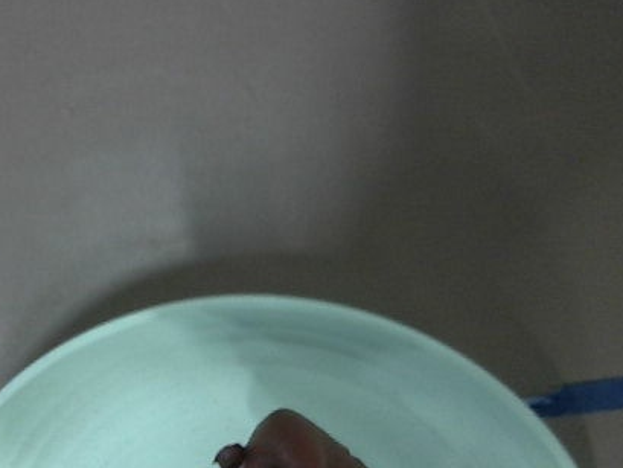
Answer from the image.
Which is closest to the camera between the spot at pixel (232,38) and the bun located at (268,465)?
I'd say the bun located at (268,465).

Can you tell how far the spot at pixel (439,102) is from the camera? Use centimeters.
19.4 centimeters or so.

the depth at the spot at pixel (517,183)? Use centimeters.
Maybe 19.8 centimeters.

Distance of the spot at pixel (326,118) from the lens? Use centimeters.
Around 19.4 centimeters.

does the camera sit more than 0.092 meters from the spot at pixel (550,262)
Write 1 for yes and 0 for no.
1

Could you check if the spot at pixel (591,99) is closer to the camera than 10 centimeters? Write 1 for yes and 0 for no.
0

